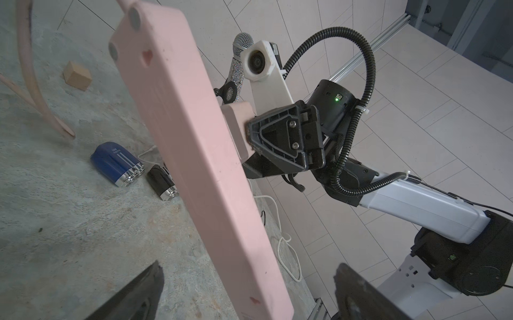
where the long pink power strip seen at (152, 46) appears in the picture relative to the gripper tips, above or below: above
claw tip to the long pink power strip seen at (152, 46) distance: 11 centimeters
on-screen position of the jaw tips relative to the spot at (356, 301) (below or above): above
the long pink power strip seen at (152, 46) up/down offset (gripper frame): 10 centimeters up
